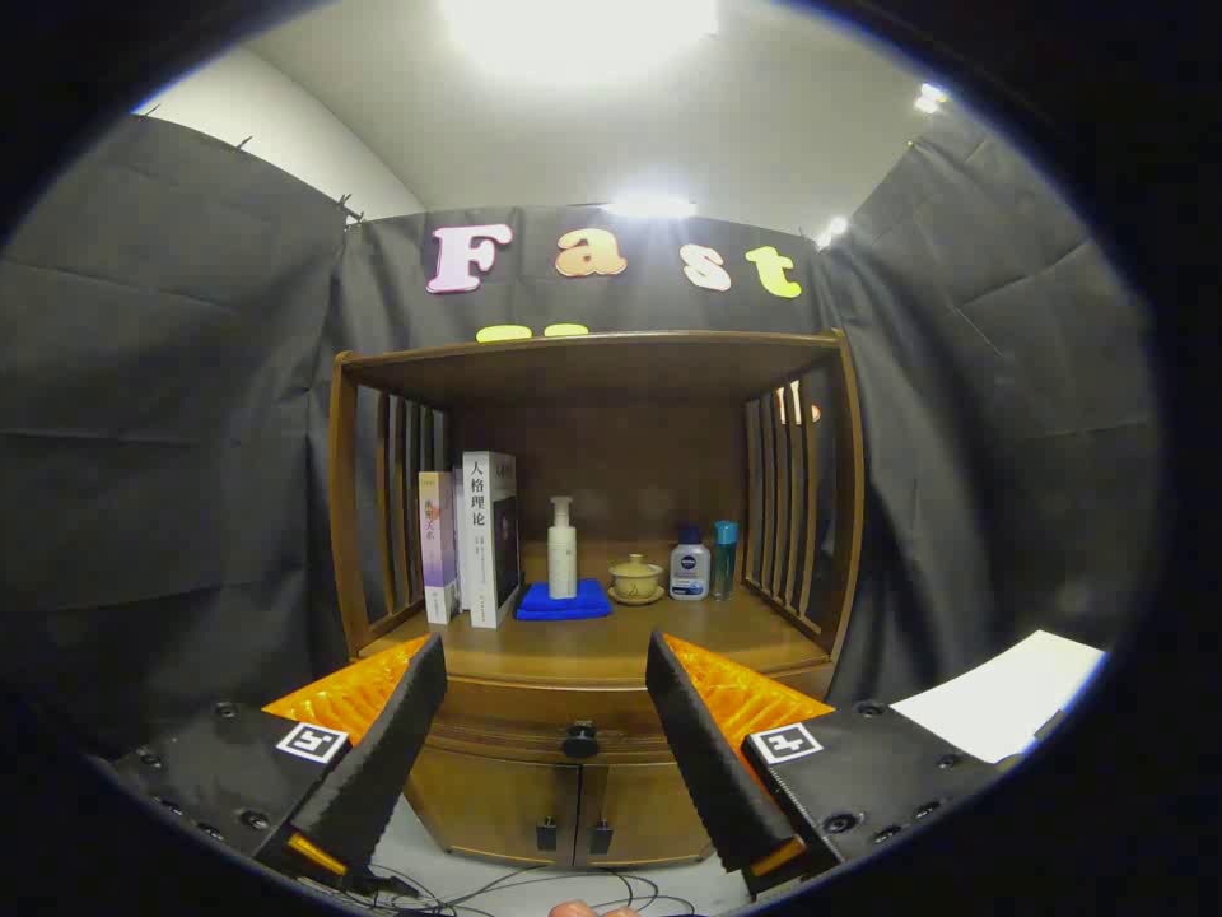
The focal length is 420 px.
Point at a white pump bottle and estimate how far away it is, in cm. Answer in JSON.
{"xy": [560, 536], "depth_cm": 62.7}
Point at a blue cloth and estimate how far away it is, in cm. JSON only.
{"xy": [588, 606], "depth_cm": 56.1}
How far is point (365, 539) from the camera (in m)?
0.940
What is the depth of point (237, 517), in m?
0.745
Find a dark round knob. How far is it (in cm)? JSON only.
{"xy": [582, 746], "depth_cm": 30.8}
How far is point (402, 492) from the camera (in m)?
0.555
